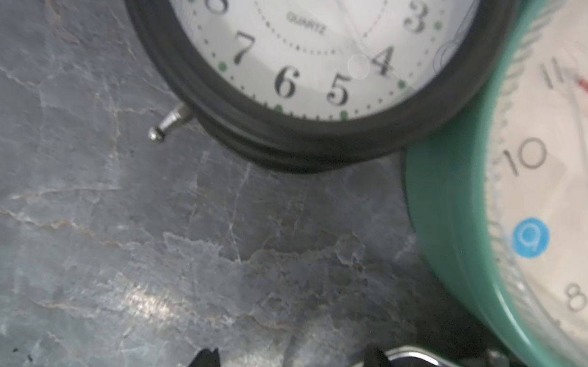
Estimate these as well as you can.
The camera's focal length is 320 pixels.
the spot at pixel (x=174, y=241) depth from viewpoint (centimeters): 11.1
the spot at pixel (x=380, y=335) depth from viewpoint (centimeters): 11.8
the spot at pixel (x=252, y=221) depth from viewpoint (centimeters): 11.2
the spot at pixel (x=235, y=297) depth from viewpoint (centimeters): 11.4
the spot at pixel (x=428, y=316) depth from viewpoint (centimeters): 11.9
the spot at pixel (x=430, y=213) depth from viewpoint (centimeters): 9.6
